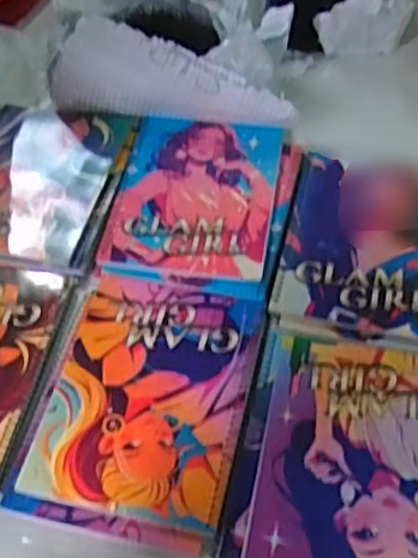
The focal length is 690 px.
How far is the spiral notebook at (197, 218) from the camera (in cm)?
65.0
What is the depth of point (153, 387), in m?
0.529
